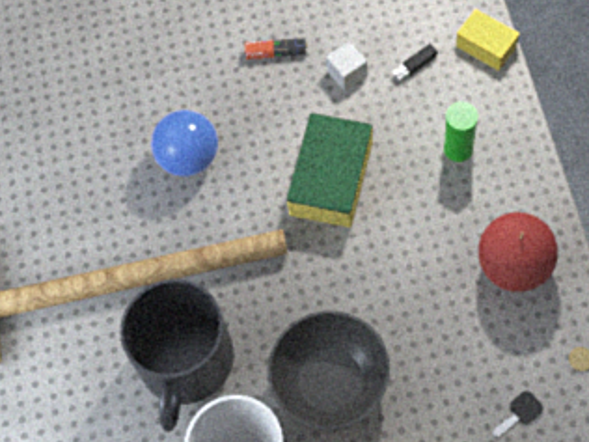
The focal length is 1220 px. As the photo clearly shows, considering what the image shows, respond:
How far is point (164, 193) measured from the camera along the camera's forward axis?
1.25 metres

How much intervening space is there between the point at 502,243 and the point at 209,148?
305 millimetres

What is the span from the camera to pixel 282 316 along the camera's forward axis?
3.900 ft

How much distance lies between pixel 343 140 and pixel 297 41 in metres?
0.14

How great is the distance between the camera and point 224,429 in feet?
3.67

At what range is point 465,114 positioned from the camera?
1184 millimetres

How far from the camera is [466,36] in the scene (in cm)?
127.1

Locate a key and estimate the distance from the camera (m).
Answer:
[520,411], 1.131 m

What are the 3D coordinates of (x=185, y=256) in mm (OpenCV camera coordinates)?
(-105, 34, 1194)

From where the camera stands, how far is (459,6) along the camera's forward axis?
1318 millimetres

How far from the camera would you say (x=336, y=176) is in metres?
1.20

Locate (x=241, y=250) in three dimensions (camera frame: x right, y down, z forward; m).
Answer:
(-0.051, 0.029, 1.193)

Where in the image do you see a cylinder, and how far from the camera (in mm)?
(459, 131), 1182 mm

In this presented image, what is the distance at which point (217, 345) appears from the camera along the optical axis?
109.0cm

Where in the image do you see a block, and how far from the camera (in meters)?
(347, 66), 1.261 meters
